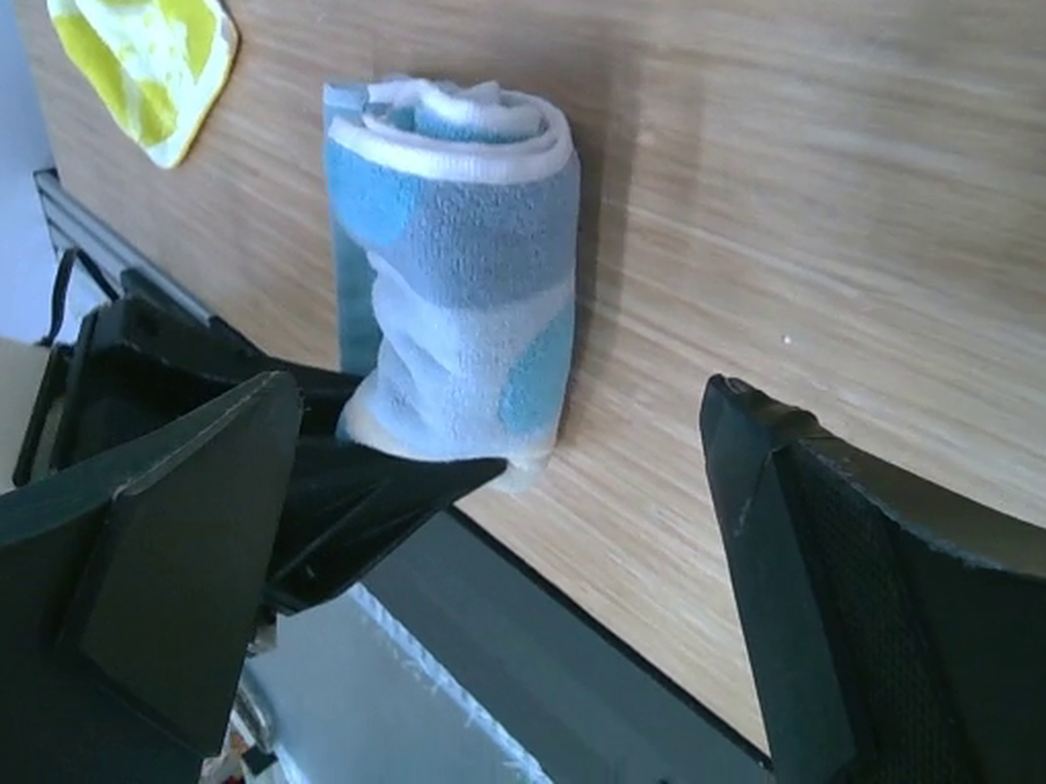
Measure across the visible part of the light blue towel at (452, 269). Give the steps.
True size ≈ 10.4 cm
Endpoints: (452, 87), (452, 458)
Apparent size = 458 − 87 = 371 px
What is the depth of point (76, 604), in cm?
7.5
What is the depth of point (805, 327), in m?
0.192
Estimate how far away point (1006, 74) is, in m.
0.144
